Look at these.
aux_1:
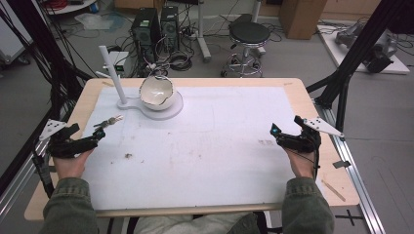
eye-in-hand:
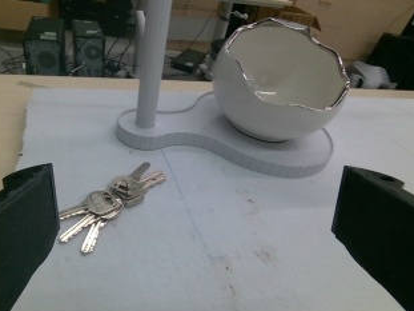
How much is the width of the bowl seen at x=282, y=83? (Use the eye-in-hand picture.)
around 5.1 in

